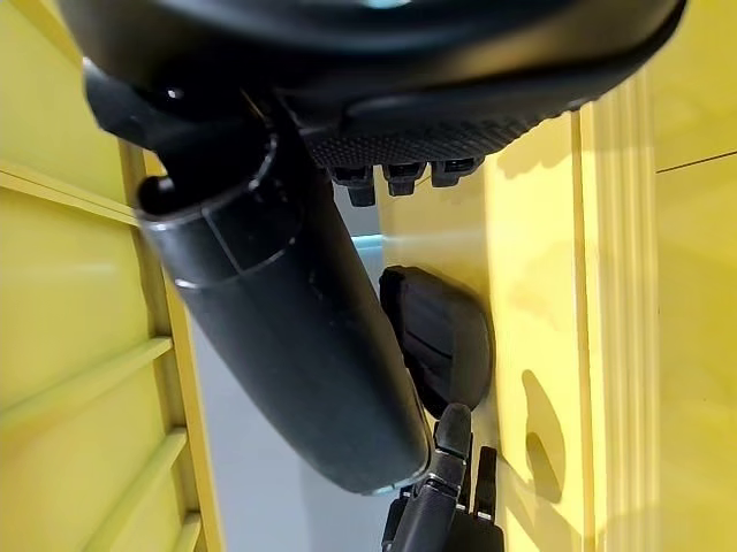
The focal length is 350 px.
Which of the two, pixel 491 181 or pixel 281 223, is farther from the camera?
pixel 491 181

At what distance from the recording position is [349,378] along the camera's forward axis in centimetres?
6.7

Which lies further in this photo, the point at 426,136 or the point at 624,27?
the point at 426,136

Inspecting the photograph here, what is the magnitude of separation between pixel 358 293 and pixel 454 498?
196mm

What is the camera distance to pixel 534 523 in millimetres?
263

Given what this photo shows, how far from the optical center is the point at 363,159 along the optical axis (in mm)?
88

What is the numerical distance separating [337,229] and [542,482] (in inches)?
10.93

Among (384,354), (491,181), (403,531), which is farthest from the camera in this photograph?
(491,181)

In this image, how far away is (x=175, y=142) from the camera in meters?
0.054

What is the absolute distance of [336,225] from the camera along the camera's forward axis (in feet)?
0.204

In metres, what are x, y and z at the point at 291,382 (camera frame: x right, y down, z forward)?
(-0.014, 0.017, 0.064)

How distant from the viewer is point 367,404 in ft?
0.234

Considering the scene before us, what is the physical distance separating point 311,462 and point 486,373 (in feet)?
0.863

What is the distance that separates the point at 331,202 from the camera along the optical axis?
0.205 feet

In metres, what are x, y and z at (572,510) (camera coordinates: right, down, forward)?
(0.133, 0.145, 0.225)

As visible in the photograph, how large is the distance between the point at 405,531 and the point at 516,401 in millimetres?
135

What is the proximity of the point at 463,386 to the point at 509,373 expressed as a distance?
0.135 feet

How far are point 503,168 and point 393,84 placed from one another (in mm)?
241

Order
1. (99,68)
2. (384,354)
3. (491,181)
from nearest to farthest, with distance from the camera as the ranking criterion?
(99,68)
(384,354)
(491,181)

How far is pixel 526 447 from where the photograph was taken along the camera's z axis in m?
0.270

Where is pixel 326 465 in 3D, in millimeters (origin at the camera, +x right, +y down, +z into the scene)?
(-9, 40, 78)

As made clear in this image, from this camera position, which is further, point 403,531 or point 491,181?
point 491,181

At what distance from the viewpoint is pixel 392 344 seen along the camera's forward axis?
7.4cm
